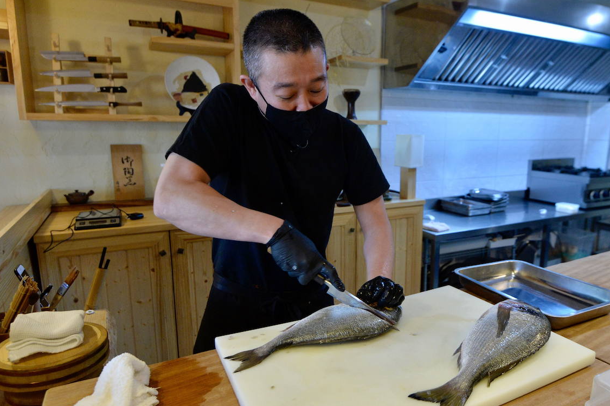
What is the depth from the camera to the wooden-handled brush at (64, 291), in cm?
148.4
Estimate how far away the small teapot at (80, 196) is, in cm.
267.6
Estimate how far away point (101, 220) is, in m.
2.279
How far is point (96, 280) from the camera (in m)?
1.548
